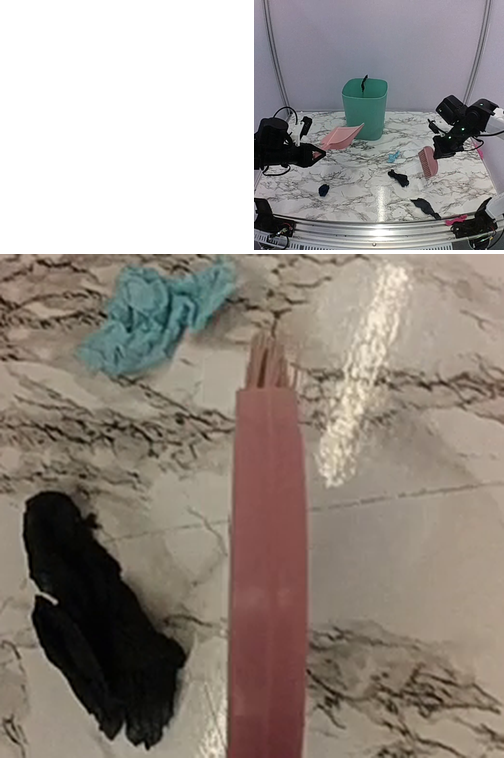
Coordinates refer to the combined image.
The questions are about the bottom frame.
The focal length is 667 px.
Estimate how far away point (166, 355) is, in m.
0.248
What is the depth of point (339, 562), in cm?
24.6
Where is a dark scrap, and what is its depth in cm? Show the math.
Position in the image: (103, 622)
Edges: (24, 517), (165, 727)
Size in pixels = √((165 - 24)² + (727 - 517)²) = 253 px
Actual size ≈ 10.2 cm
Distance = focal length · actual size / size in pixels = 667 · 10.2 / 253 = 26.9 cm
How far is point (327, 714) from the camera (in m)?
0.253
